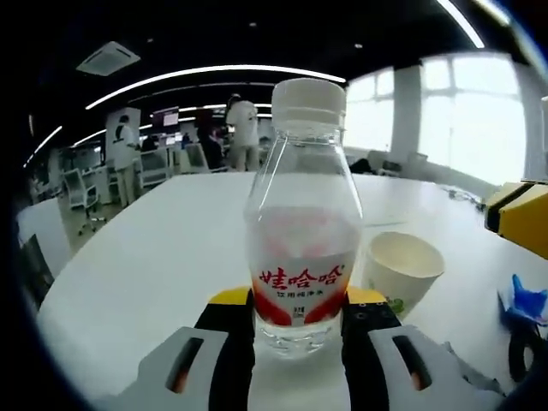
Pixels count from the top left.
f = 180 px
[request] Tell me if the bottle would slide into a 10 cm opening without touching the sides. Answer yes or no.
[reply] yes
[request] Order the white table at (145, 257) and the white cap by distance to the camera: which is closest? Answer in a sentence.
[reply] I'd say the white cap.
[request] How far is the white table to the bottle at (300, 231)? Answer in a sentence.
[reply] They're about 27 cm apart.
